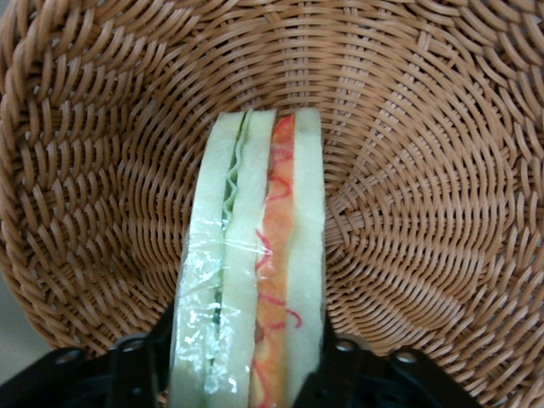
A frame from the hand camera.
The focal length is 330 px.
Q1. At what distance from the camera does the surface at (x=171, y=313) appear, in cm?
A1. 14

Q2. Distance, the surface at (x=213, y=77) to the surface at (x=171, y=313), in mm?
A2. 110

